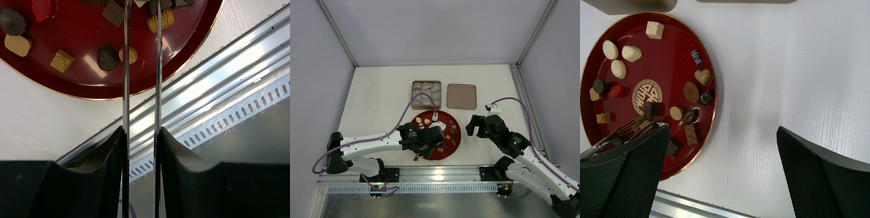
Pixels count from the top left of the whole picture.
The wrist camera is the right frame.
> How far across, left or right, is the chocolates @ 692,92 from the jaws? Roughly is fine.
left 5 centimetres
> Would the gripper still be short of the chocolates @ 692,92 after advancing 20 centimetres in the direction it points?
no
